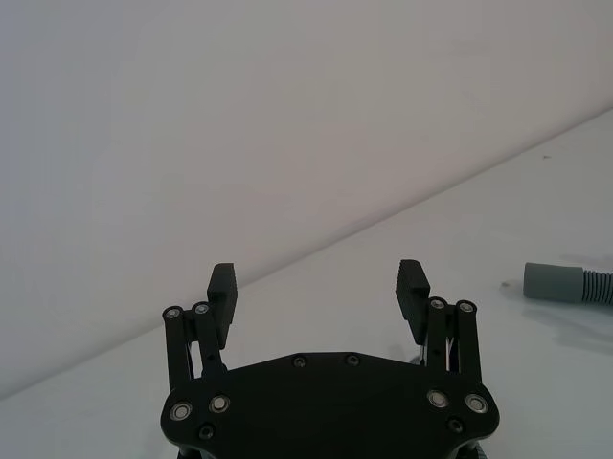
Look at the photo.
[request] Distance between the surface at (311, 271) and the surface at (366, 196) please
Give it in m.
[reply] Close to 0.133 metres.
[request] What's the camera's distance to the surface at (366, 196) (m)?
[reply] Close to 0.474 metres.
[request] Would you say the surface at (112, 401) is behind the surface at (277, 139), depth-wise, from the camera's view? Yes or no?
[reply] no
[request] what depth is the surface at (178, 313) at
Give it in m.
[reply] Roughly 0.142 metres.
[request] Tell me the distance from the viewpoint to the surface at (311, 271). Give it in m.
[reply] Its depth is about 0.401 metres.
